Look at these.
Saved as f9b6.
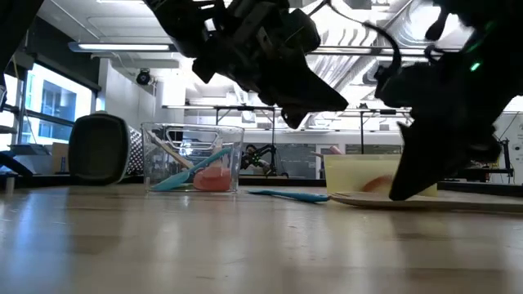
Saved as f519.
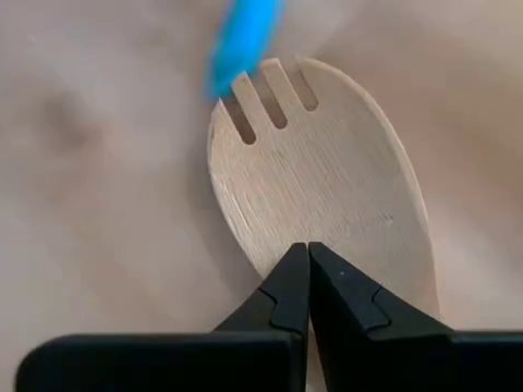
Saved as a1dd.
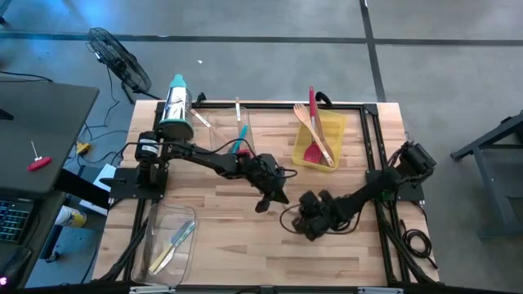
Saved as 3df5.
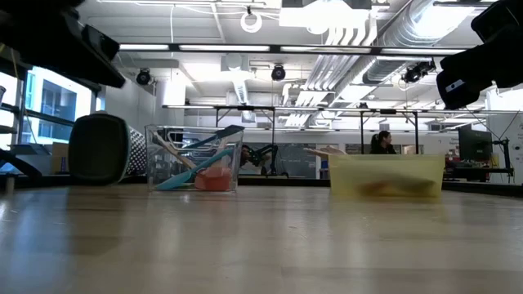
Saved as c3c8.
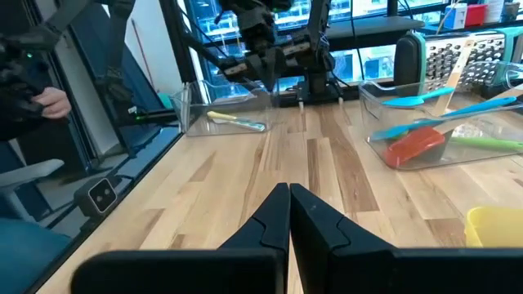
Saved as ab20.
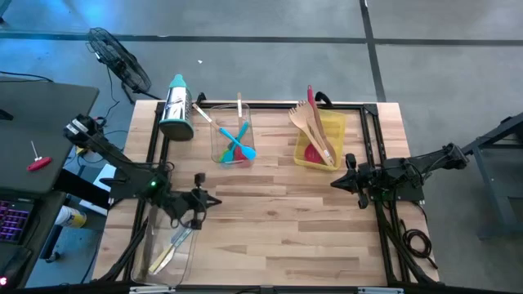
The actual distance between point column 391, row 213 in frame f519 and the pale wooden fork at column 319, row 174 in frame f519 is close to 0.028 meters.
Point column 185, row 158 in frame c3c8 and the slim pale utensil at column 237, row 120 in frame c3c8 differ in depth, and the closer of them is point column 185, row 158 in frame c3c8.
